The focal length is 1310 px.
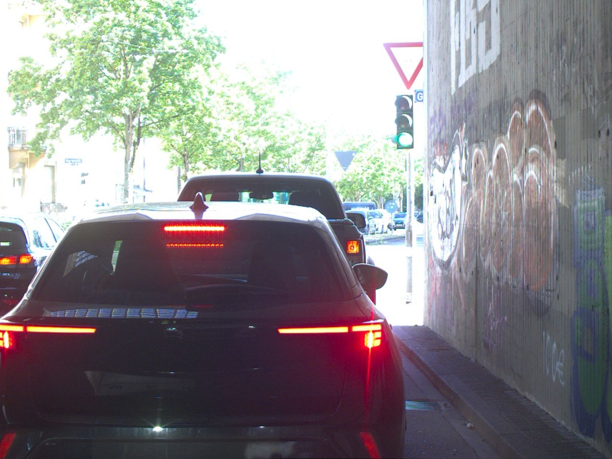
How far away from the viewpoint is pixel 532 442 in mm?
8133

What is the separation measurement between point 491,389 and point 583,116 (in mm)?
2909

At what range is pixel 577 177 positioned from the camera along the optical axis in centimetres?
829

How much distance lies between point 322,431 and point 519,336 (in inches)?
217

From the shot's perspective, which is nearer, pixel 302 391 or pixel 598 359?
pixel 302 391

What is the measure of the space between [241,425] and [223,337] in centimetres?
34

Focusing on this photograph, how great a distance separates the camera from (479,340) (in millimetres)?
12324

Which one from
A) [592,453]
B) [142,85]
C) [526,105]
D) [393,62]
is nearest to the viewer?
[592,453]

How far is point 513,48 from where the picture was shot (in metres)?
10.6

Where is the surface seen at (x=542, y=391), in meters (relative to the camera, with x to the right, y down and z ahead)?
(1.71, 1.16, 9.47)

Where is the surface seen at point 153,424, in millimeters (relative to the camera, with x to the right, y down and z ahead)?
(-579, 732, 4968)

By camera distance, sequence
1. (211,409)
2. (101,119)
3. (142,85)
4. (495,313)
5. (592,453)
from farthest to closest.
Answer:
(101,119) → (142,85) → (495,313) → (592,453) → (211,409)

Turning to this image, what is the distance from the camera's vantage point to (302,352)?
16.5 feet

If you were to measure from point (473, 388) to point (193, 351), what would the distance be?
19.5 ft

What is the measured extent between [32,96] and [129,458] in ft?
170

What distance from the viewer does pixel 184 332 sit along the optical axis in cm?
500

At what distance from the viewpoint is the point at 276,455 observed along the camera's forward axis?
496 cm

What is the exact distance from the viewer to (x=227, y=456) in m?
4.95

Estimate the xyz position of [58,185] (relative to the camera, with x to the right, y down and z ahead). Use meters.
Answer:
(-12.61, -2.22, 66.73)

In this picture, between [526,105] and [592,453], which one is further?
[526,105]

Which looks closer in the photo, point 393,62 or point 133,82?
point 393,62

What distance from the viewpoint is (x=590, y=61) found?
7.93 metres

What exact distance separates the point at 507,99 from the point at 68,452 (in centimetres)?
663
